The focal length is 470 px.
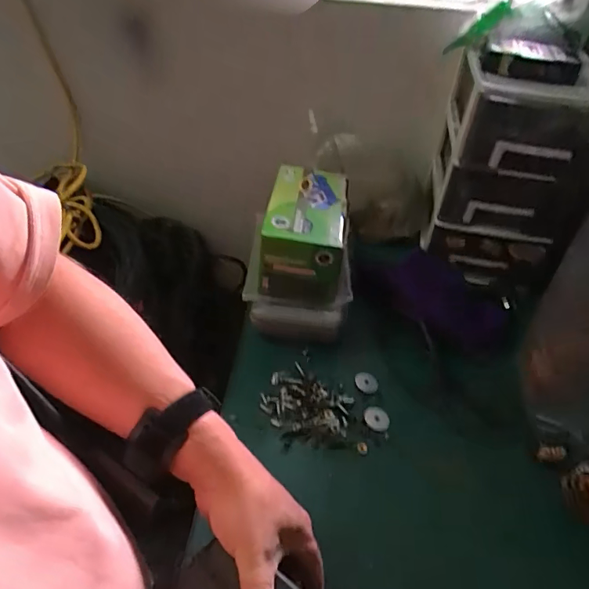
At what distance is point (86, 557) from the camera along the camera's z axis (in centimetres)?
24.5

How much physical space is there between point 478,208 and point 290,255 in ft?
0.93

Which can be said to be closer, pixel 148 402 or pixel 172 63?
pixel 148 402

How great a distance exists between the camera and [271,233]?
56.9cm

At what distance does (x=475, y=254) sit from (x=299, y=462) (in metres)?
0.41

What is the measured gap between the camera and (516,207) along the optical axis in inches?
25.26

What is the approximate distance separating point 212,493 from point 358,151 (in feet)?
1.88

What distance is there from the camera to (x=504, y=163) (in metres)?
0.58

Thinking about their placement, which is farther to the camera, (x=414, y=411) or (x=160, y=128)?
(x=160, y=128)

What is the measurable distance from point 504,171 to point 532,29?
0.21 meters

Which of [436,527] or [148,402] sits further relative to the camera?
[436,527]

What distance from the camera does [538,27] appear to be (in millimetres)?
634

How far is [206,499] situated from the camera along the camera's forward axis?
1.119ft

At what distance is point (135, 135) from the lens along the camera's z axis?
1092mm

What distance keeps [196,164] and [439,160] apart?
555 mm

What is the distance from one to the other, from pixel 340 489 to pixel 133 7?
2.663 feet

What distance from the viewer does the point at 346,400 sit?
1.844 feet

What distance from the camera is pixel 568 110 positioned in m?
0.54

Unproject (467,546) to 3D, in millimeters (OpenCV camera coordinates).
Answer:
(182, 264, 488)

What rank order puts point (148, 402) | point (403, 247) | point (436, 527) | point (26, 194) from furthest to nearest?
point (403, 247) > point (436, 527) > point (148, 402) > point (26, 194)

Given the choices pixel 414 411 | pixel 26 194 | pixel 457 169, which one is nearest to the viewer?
pixel 26 194

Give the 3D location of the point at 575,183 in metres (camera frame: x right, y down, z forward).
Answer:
(0.357, -0.141, 0.592)

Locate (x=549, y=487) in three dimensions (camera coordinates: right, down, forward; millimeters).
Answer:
(274, 208, 501)
